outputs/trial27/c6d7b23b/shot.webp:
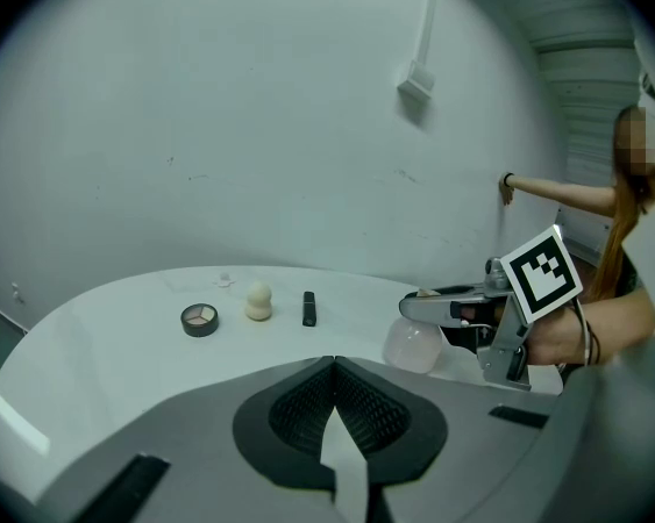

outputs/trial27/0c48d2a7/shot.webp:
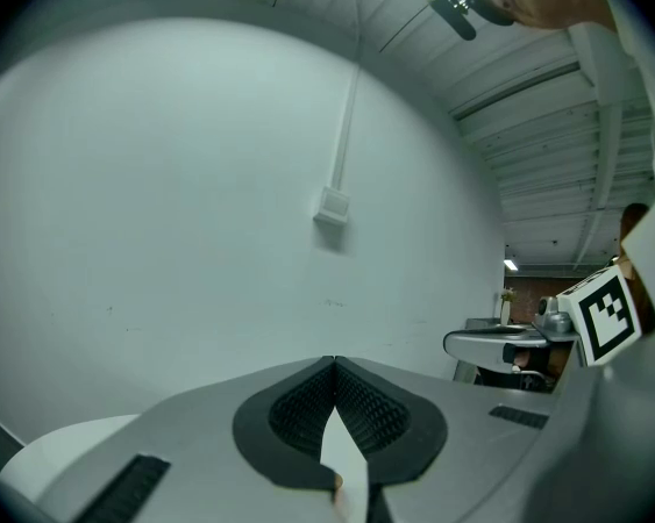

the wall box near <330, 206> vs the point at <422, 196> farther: point at <422, 196>
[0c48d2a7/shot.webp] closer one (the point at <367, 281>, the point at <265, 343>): point at <265, 343>
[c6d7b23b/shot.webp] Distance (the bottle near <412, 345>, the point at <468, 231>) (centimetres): 63.9
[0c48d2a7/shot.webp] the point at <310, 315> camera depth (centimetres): 46.2
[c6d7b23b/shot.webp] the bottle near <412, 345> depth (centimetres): 19.3
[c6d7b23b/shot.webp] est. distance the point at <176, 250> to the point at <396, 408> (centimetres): 52.4
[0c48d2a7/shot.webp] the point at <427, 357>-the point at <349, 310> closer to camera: point at <349, 310>
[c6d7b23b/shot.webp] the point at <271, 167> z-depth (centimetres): 35.9
